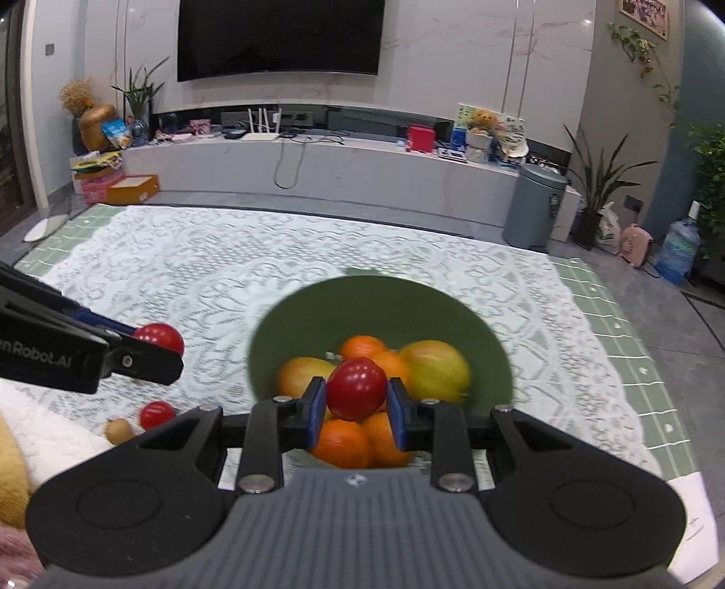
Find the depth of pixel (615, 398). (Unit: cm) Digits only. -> 31.5
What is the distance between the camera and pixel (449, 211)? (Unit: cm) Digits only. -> 173.0
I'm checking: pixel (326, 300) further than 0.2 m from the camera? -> Yes.
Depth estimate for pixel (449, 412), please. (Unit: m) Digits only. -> 0.093
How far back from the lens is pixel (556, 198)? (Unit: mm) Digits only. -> 1344
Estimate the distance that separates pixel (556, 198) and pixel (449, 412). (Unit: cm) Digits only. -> 163.8
